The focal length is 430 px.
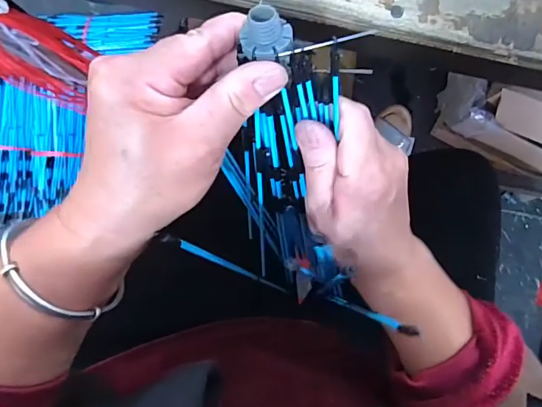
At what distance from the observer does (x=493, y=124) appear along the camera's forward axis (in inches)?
31.09

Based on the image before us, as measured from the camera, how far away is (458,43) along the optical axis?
0.263 meters

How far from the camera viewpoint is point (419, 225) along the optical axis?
1.711ft

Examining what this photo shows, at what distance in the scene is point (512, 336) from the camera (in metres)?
0.259

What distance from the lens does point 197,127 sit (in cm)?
19.2

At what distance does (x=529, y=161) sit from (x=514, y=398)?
2.405ft

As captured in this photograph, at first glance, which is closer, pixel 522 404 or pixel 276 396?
pixel 522 404

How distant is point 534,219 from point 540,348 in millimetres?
312

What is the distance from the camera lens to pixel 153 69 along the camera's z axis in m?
0.184

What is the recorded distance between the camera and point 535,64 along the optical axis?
264 mm

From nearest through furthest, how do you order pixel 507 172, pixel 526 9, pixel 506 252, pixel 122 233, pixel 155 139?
pixel 155 139
pixel 122 233
pixel 526 9
pixel 507 172
pixel 506 252

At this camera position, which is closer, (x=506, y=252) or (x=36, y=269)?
(x=36, y=269)

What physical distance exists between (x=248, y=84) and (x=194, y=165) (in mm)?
43

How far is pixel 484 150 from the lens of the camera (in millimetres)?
884

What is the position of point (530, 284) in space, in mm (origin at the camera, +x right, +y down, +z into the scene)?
(649, 203, 1025)

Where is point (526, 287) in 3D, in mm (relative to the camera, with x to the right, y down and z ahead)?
(637, 210, 1024)

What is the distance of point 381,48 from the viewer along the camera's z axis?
3.363ft

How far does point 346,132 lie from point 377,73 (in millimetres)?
919

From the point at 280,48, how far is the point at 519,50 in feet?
0.581

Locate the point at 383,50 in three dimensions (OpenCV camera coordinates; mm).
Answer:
(282, -383, 1021)

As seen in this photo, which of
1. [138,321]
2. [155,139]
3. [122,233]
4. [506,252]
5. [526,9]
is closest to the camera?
[155,139]

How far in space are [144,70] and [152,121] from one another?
21mm

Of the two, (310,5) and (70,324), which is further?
(310,5)
